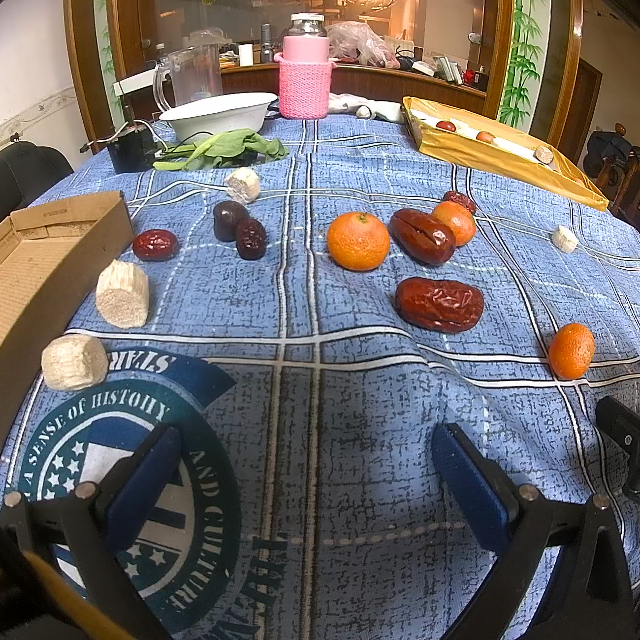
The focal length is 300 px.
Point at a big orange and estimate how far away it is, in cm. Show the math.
Position in the image: (358, 240)
Edges: (326, 241), (390, 241)
Apparent size = 390 - 326 = 64 px
Actual size ≈ 3.4 cm
Depth = focal length · actual size / apparent size = 300 · 3.4 / 64 = 15.9 cm
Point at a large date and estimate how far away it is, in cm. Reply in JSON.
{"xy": [439, 303], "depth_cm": 12.6}
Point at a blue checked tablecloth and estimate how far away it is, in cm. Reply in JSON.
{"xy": [359, 394], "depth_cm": 11.8}
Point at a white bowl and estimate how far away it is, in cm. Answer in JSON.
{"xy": [219, 116], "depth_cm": 25.1}
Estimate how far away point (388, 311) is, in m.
0.14
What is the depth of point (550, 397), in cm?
11.5
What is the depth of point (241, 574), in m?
0.08
